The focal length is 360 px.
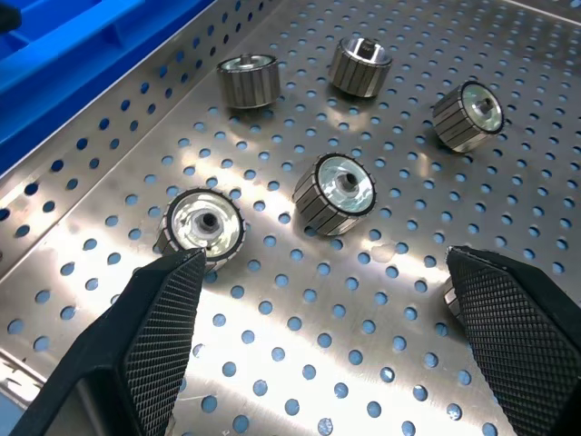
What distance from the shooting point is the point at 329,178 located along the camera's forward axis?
6.89 inches

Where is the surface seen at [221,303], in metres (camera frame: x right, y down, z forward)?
(-0.031, 0.041, 0.171)

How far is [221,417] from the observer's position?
14.8 cm

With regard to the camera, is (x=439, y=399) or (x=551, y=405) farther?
(x=439, y=399)

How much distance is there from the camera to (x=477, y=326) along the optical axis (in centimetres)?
8.7

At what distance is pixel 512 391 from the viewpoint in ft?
0.241

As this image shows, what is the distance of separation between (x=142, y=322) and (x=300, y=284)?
12.1 centimetres

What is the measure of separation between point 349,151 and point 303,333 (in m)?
0.116

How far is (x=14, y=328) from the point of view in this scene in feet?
0.506

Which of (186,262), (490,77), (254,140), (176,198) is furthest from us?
(490,77)

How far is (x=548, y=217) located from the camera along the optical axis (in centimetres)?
21.8

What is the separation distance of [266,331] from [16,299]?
0.114 m

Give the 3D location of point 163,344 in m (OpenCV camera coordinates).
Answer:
(-0.025, 0.025, 0.071)

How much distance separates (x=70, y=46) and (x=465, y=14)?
31.3 centimetres

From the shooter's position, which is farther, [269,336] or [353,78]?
[353,78]

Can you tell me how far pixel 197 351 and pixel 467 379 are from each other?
0.126 meters

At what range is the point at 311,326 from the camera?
0.170m

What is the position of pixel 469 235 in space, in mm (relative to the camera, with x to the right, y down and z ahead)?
(105, 11, 206)

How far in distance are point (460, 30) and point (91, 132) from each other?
0.975 ft

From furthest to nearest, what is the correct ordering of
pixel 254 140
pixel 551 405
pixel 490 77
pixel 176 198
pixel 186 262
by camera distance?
1. pixel 490 77
2. pixel 254 140
3. pixel 176 198
4. pixel 186 262
5. pixel 551 405

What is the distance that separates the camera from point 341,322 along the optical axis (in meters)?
0.173

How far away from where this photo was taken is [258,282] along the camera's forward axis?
0.177 meters
